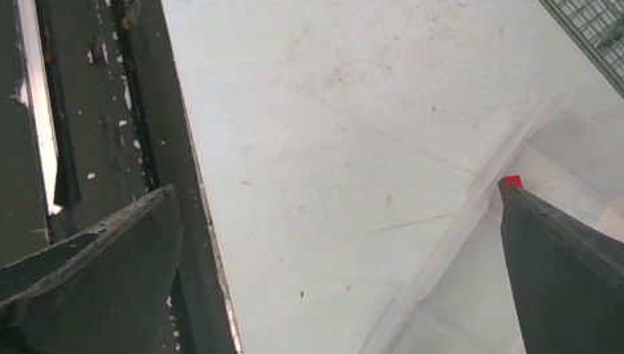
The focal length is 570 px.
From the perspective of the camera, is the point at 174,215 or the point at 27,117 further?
the point at 27,117

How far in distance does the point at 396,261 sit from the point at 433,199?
50 millimetres

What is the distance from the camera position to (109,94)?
0.38m

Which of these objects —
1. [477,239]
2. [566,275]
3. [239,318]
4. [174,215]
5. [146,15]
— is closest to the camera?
[566,275]

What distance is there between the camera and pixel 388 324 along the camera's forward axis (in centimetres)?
35.9

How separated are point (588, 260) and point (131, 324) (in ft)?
0.28

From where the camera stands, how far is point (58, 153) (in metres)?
0.37

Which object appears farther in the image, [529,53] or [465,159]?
[529,53]

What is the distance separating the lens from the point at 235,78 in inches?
15.51

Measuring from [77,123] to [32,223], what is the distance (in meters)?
0.07

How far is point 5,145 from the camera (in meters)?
0.36

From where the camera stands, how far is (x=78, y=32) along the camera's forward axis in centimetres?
39.0

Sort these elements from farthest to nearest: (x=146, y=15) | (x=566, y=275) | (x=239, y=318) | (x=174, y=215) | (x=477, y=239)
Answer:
(x=146, y=15) > (x=477, y=239) > (x=239, y=318) > (x=174, y=215) > (x=566, y=275)

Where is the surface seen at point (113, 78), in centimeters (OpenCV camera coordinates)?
(-13.1, -6.5, 38.3)

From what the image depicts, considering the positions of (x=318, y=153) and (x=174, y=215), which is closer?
(x=174, y=215)

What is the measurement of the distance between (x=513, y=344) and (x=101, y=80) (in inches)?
12.48

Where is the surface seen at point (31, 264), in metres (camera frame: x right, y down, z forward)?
(-0.047, 0.014, 0.099)

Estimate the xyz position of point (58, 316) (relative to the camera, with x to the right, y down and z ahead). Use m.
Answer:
(-0.037, 0.020, 0.089)

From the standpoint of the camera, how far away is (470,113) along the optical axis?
40.4 centimetres

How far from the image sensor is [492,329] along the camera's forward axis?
1.193 ft

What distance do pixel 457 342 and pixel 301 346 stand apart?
98 mm

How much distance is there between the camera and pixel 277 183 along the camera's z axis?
37.7 centimetres

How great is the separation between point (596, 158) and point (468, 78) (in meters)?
0.11
